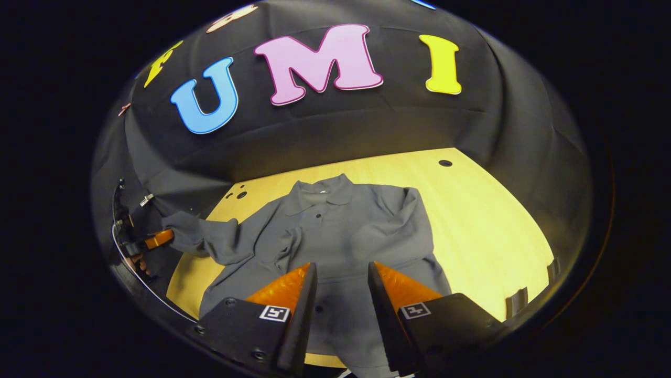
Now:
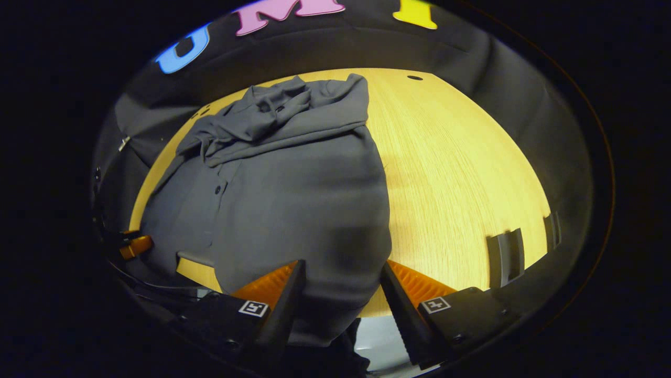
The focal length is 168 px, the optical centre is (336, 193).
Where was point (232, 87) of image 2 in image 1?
[268, 170]
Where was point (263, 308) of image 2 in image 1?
on the gripper
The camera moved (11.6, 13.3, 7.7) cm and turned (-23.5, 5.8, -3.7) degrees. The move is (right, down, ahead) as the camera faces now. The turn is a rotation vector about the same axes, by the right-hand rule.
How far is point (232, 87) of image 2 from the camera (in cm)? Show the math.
Match in image 1: (268, 170)
Lens distortion: too large to triangulate
Estimated depth: about 50.2 cm
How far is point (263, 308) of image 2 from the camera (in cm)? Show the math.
Match in image 1: it moves with the camera, so can't triangulate
Estimated depth: about 6.0 cm
